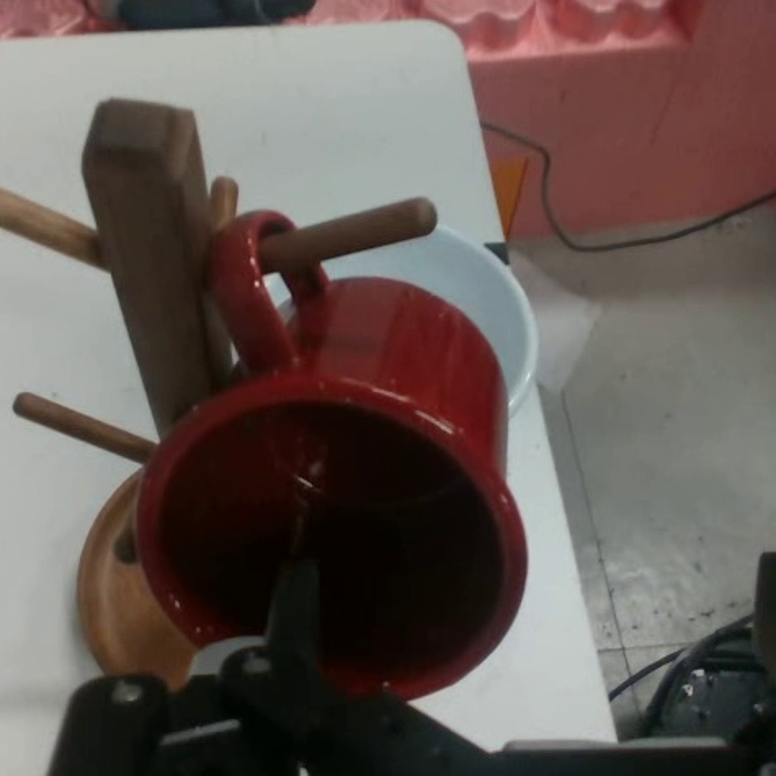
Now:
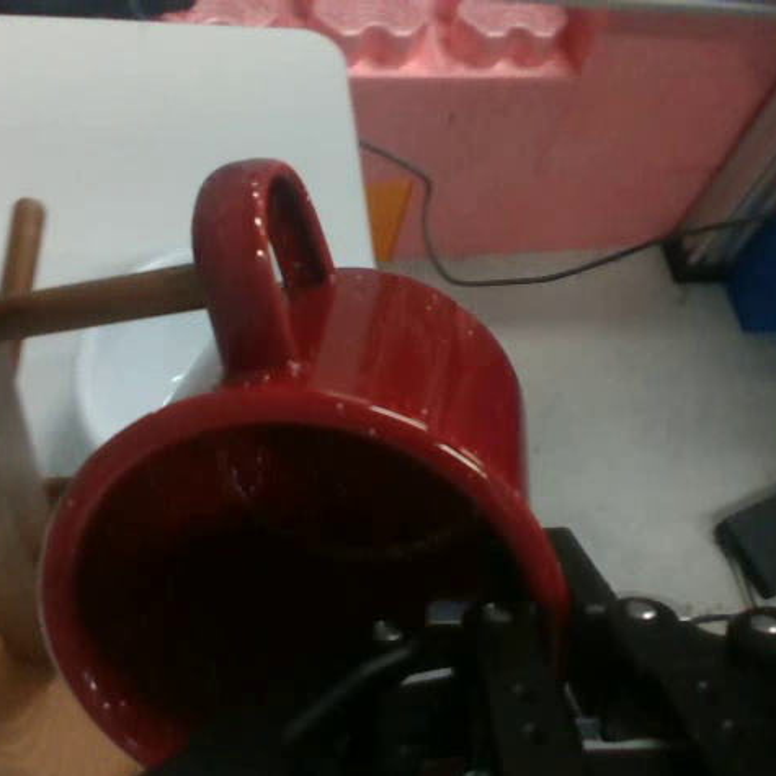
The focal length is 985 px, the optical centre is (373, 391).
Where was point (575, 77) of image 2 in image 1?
[686, 44]
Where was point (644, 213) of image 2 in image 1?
[766, 173]
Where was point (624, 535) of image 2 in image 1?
[763, 497]
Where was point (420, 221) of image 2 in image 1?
[537, 199]
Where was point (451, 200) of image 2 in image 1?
[567, 175]
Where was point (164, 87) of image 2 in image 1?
[298, 86]
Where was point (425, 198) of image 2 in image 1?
[541, 176]
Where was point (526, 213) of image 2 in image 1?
[644, 182]
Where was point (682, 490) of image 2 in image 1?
out of view
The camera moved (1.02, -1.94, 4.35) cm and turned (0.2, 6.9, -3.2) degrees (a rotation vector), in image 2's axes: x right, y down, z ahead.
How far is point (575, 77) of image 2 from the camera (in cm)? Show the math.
Match in image 1: (686, 44)
Lens distortion: small
Corrected for the turn = (686, 44) rotated by (-0.2, -6.9, 3.2) degrees = (577, 73)
Shift in y = 73 - 77 = -4 px, too small to triangulate
Depth by eye ≈ 103.6 cm
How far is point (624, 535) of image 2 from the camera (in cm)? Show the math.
Match in image 1: (763, 497)
Lens distortion: small
Corrected for the turn = (763, 497) rotated by (-0.2, -6.9, 3.2) degrees = (625, 514)
Shift in y = 514 - 535 = -21 px
Pixels from centre = 514 - 391 = 123 px
Depth = (focal length · move down - pixels from centre · move ahead) / shift = (985 · (-1.94) - 123 · 4.35) / (-21) = (-1910.9 - 535.05) / (-21) = -2445.95 / (-21) = 116.5 cm
